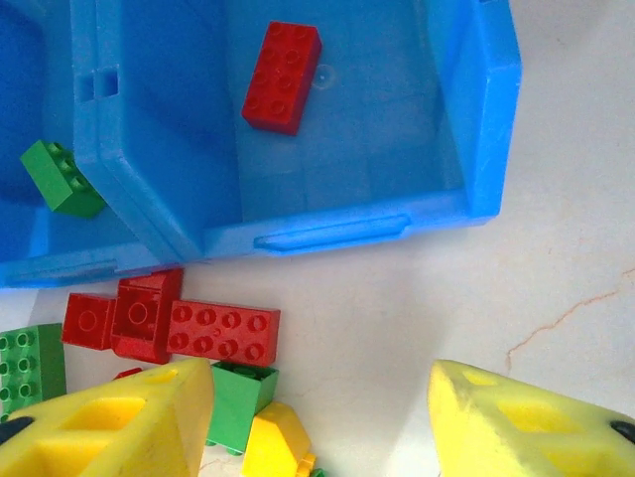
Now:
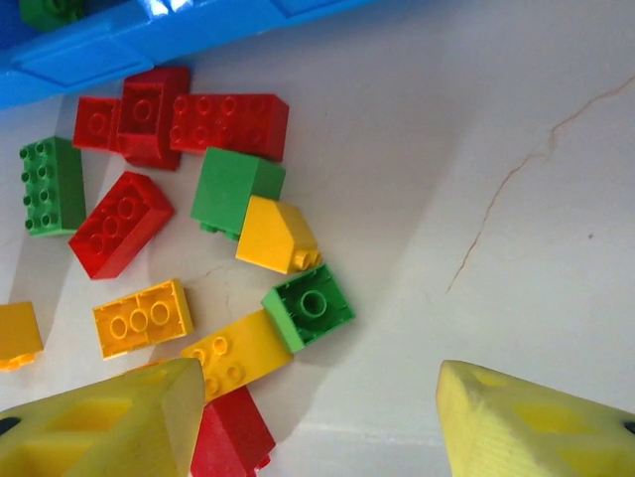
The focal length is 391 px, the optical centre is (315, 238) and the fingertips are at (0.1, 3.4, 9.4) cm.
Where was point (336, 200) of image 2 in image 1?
[327, 401]
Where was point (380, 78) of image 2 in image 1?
[363, 293]
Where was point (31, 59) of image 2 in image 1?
[26, 275]
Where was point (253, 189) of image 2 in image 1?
[256, 410]
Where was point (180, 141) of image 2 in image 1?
[179, 349]
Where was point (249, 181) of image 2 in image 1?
[252, 403]
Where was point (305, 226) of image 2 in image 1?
[300, 428]
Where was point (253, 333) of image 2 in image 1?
out of view
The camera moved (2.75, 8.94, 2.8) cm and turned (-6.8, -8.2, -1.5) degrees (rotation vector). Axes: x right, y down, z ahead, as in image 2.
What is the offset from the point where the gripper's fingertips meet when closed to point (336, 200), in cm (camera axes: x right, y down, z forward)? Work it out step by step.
In image 1: (327, 401)
Lens distortion: small
Corrected for the turn = (327, 401) rotated by (6.8, 8.2, 1.5) degrees = (378, 352)
Parallax in y = 352 − 200 = 152 px
Pixels from centre = 352 − 238 = 114 px
Depth = (focal length × move down − pixels from centre × move ahead) / parallax = (391 × 8.94 − 114 × 2.8) / 152 = (3495.54 − 319.2) / 152 = 3176.34 / 152 = 20.9 cm
Right of the camera = (x − centre x) × depth / focal length = (336 − 315) × 20.9 / 391 = 1.1 cm
Down from the camera = (y − centre y) × depth / focal length = (200 − 238) × 20.9 / 391 = -2.0 cm
From the fingertips = (right, down, depth) − fingertips = (1.1, -2.0, 20.9) − (0.1, 3.4, 9.4) = (1.0, -5.4, 11.5) cm
Is that point where the fingertips would close? no
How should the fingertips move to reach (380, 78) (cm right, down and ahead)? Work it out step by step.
In image 1: (363, 293)
Lens distortion: small
Corrected for the turn = (363, 293) rotated by (6.8, 8.2, 1.5) degrees = (420, 249)
Parallax in y = 249 − 78 = 171 px
Pixels from centre = 249 − 238 = 11 px
Depth = (focal length × move down − pixels from centre × move ahead) / parallax = (391 × 8.94 − 11 × 2.8) / 171 = (3495.54 − 30.8) / 171 = 3464.74 / 171 = 20.3 cm
Right of the camera = (x − centre x) × depth / focal length = (380 − 315) × 20.3 / 391 = 3.4 cm
Down from the camera = (y − centre y) × depth / focal length = (78 − 238) × 20.3 / 391 = -8.3 cm
From the fingertips = (right, down, depth) − fingertips = (3.4, -8.3, 20.3) − (0.1, 3.4, 9.4) = (3.3, -11.7, 10.9) cm
Is that point where the fingertips would close? no
